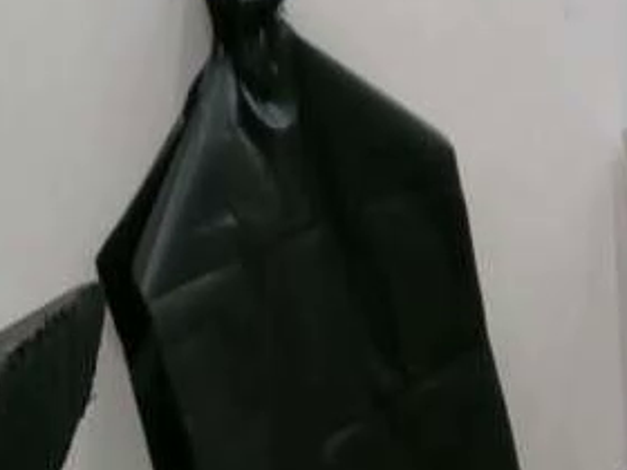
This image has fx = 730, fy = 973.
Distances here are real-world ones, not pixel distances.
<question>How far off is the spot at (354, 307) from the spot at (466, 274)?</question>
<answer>11.2 cm</answer>
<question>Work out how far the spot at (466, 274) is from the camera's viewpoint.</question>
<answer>61.4 cm</answer>
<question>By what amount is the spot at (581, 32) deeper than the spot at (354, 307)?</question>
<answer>28.7 cm</answer>
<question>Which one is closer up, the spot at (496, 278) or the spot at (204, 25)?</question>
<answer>the spot at (204, 25)</answer>
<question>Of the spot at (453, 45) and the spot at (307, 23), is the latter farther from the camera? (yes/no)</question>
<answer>no</answer>
